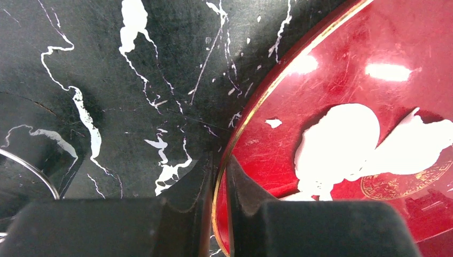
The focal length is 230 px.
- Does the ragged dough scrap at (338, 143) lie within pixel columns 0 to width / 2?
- no
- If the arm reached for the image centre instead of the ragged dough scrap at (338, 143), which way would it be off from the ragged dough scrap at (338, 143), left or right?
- left
